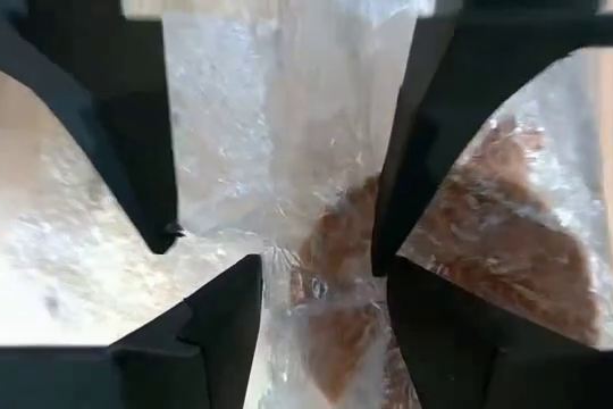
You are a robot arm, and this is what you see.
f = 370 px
- TCP correction for the plastic bag seen at (284, 83): left: 0.6 inches; up: 2.0 inches
- gripper approach distance the plastic bag seen at (284, 83): 5.4 inches
